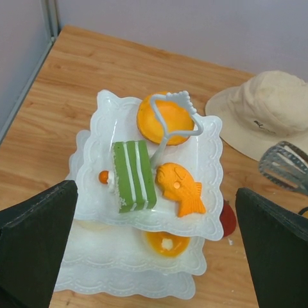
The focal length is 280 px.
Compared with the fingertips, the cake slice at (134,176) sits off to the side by 2.2 cm to the left.
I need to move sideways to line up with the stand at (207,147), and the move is 5.5 cm to the right.
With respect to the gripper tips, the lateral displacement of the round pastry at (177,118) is 1.9 cm to the right.
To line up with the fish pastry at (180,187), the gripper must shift right.
